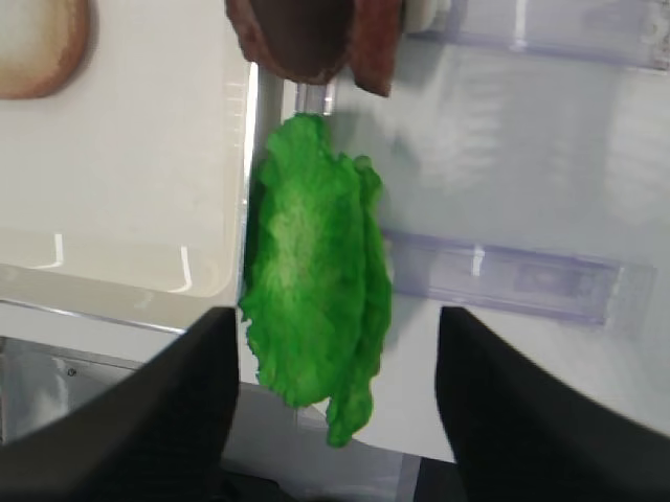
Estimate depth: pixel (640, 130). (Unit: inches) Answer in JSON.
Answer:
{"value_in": 9.3}
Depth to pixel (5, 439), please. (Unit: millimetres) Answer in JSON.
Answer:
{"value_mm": 607}
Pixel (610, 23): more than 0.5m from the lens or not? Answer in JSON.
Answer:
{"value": false}
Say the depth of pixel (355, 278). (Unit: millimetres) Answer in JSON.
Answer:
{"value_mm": 168}
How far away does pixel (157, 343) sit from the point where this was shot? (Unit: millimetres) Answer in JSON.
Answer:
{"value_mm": 293}
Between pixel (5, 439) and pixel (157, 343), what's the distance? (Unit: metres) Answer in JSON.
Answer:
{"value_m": 0.464}
